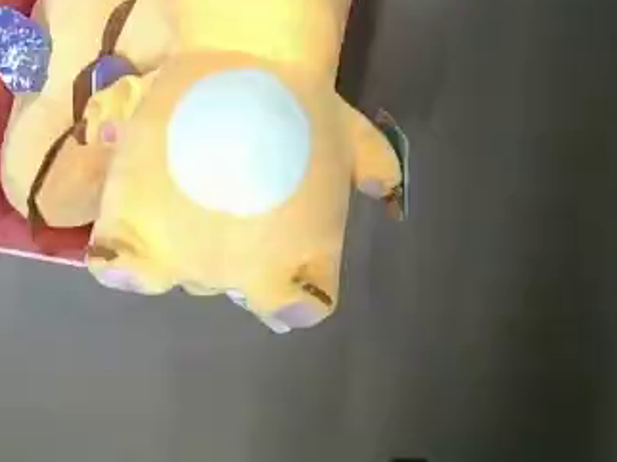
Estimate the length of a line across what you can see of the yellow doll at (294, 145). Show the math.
Real span ≈ 15.8 cm
Endpoints: (159, 69), (384, 197)
Apparent span = √((384 - 159)² + (197 - 69)²) = 259 px
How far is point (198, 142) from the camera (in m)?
0.390
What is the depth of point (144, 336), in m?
0.648
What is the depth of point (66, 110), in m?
0.465
